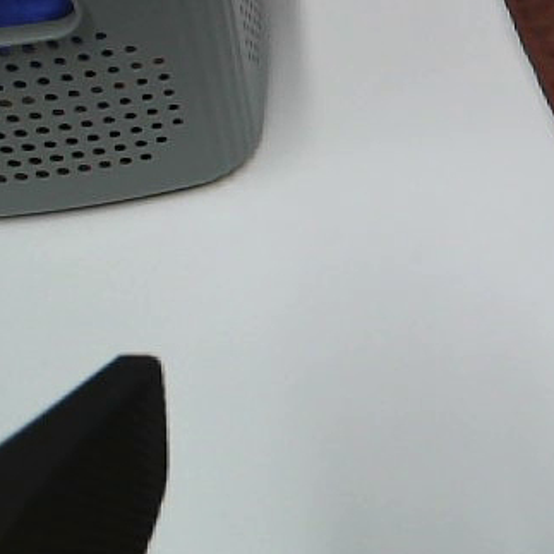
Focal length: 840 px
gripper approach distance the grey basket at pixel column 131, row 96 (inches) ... 12
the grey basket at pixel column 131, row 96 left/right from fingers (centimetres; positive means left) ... +13
